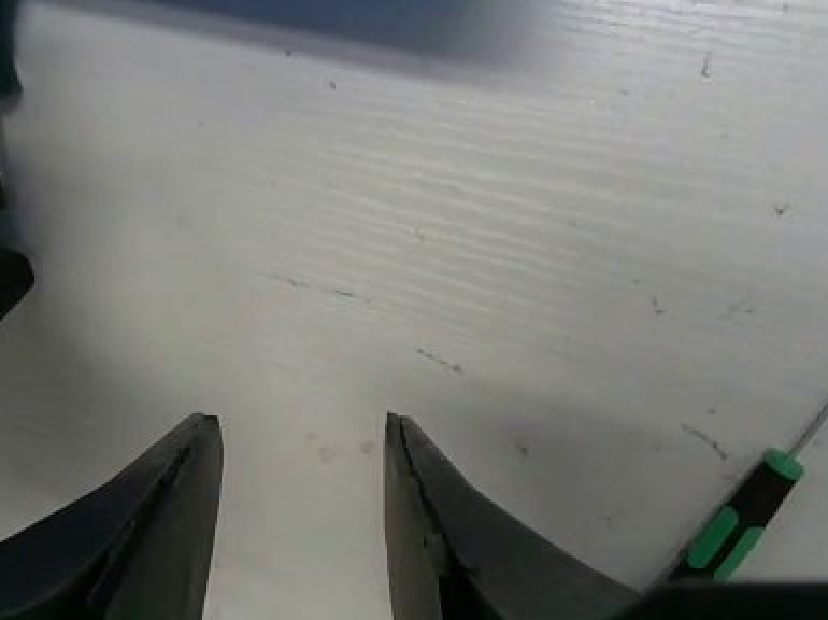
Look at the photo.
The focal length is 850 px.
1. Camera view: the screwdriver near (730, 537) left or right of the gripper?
Right
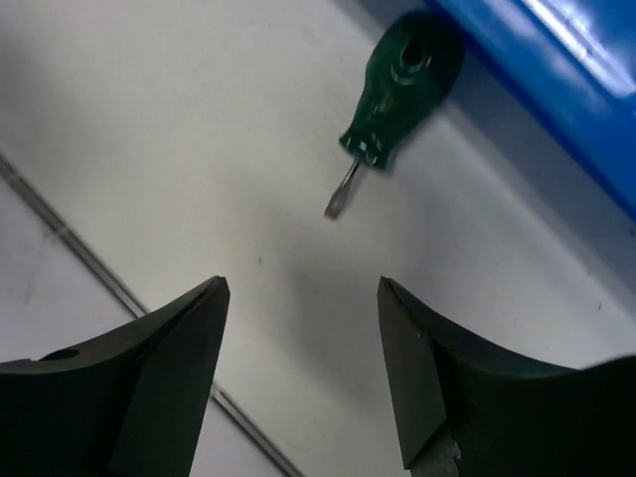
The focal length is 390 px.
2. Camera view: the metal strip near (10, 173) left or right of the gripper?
Left
